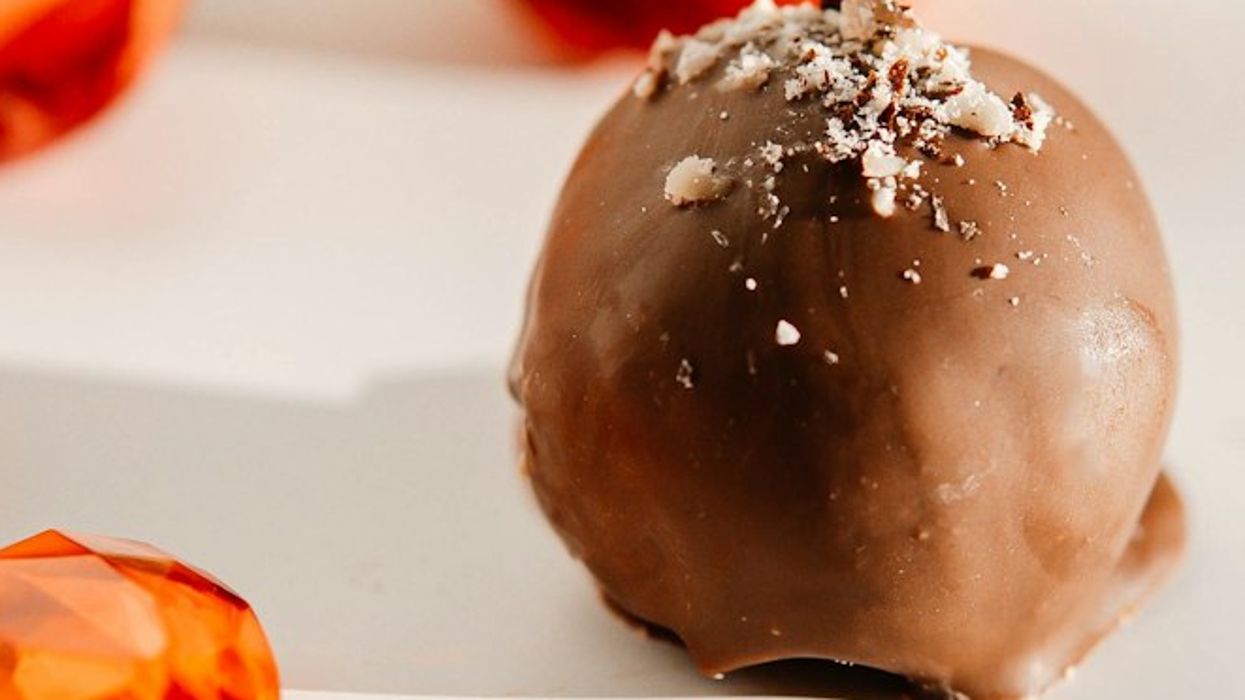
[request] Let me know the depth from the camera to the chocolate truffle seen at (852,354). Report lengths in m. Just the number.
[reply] 0.219
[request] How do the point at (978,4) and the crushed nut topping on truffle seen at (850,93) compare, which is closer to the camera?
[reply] crushed nut topping on truffle seen at (850,93)
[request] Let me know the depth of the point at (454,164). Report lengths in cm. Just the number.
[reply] 28.3
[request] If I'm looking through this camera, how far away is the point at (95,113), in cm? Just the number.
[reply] 27.9
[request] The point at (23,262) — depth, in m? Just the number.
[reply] 0.266
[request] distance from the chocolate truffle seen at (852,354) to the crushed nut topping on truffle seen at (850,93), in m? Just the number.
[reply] 0.013
